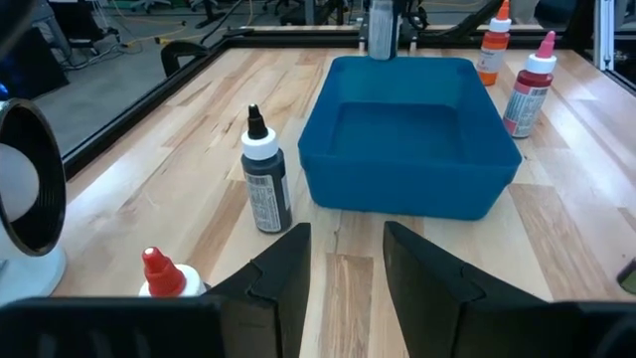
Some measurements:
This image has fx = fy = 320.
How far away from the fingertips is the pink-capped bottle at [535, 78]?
Approximately 35.8 cm.
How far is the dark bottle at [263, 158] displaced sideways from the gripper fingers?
Probably 5.4 cm left.
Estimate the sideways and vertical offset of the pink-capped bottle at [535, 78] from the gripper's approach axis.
Move the gripper 22.7 cm right and 4.3 cm up.
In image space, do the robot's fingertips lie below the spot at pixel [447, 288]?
No.
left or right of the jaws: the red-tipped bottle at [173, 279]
It's left for the red-tipped bottle at [173, 279].
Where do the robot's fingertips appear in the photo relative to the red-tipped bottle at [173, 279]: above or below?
The robot's fingertips appear above the red-tipped bottle at [173, 279] in the photo.
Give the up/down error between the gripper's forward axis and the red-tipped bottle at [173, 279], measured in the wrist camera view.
Target offset 3.2 cm down.
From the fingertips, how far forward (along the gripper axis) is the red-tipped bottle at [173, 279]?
Around 1.9 cm to go.
